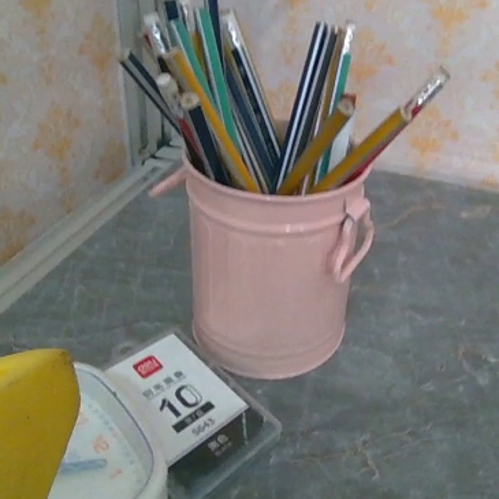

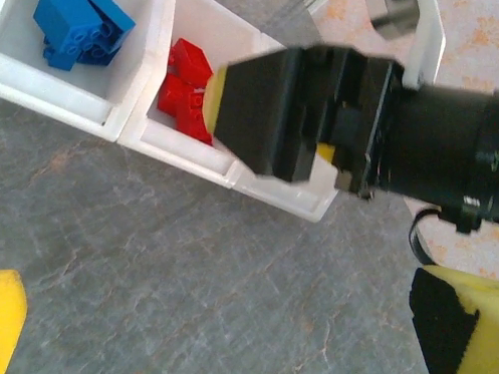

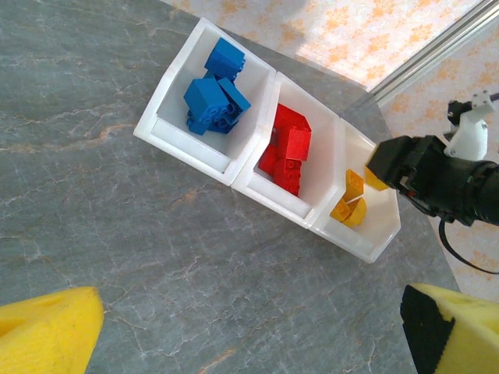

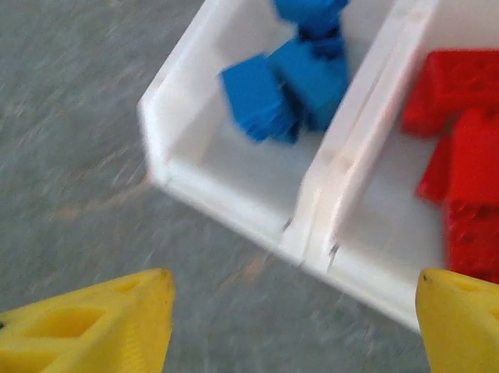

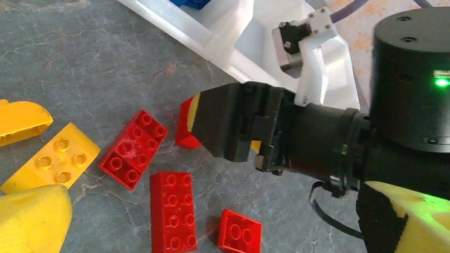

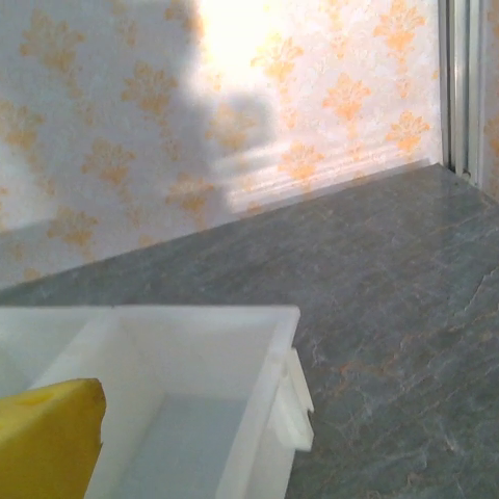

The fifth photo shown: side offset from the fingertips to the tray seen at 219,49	0.3 inches to the right
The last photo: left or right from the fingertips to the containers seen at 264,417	left
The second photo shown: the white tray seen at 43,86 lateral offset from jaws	4.9 inches to the left
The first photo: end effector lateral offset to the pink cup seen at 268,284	1.3 inches to the left
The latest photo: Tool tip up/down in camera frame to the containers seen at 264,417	down
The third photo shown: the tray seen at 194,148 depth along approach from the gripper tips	9.8 inches
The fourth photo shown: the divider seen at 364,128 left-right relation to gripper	right
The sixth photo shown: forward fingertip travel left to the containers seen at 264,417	2.0 inches
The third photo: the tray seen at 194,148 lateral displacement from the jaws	2.4 inches to the left
